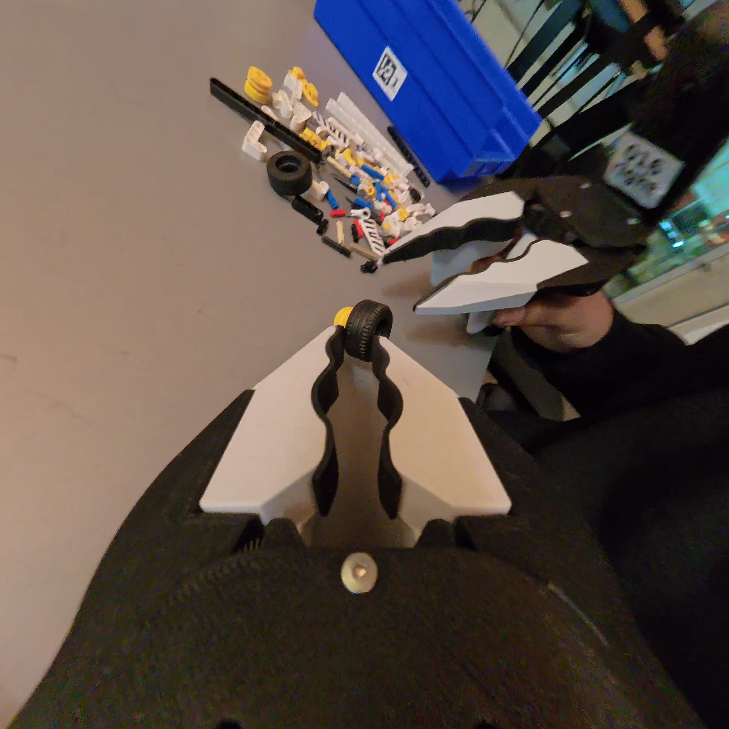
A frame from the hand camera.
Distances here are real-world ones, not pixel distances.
Report the point-to-point distance between the point at <207, 477> and the point at <554, 314>. Roughly is fine.
About 0.23 m.
Is the point at <638, 112> at less than 0.07 m from the camera? (yes/no)
No.
Let me know the depth of the point at <655, 27>. Roughly is fine.
The depth is 1.02 m.
Give the depth of the point at <309, 170> relative to the camera. Roughly is fine.
About 0.21 m.
Between the point at <207, 477> and the point at <384, 224>, which is nearer the lens?
The point at <207, 477> is in front.
camera distance: the point at <220, 384> less than the point at <554, 314>? (yes/no)
Yes.
